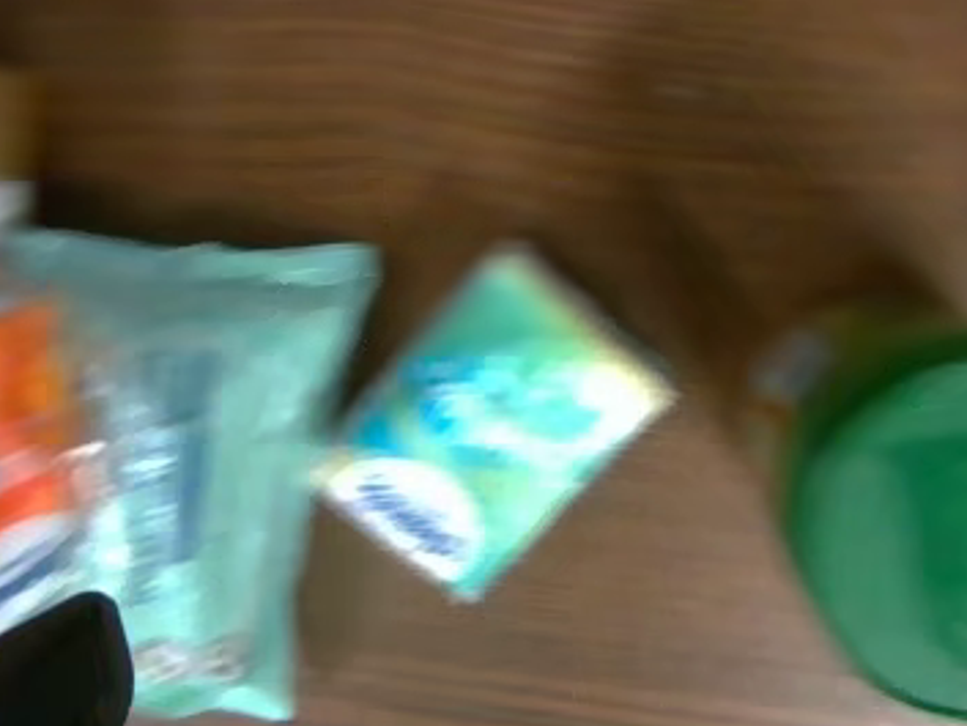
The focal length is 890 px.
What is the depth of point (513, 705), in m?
0.250
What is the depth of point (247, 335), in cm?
21.0
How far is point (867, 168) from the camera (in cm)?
22.2
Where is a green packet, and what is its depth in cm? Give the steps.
Location: (209, 327)
Opposite edges: (173, 716), (193, 248)
Apparent size = √((193 - 173)² + (716 - 248)²) = 468 px
Physical size ≈ 11.8 cm
Distance from the camera = focal length × physical size / apparent size = 890 × 11.8 / 468 = 22.4 cm
